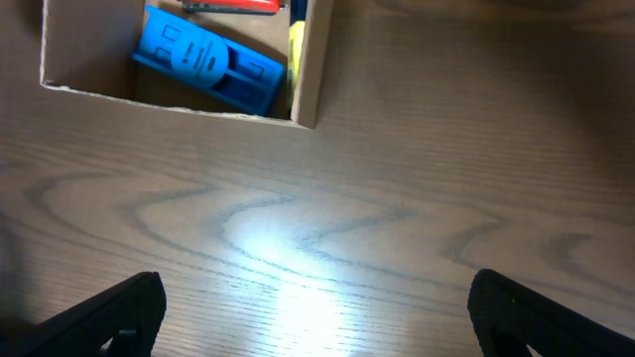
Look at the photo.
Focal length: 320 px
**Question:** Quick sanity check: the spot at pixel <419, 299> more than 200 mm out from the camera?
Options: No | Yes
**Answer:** Yes

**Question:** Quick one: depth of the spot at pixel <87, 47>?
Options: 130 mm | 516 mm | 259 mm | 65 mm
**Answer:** 259 mm

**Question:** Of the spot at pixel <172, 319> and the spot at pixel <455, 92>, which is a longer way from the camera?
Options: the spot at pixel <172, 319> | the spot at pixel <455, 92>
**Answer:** the spot at pixel <172, 319>

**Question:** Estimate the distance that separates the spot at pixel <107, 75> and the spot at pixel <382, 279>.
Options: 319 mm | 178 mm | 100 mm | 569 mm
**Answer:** 319 mm

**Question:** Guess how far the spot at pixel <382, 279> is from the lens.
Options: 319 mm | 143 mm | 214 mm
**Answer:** 319 mm

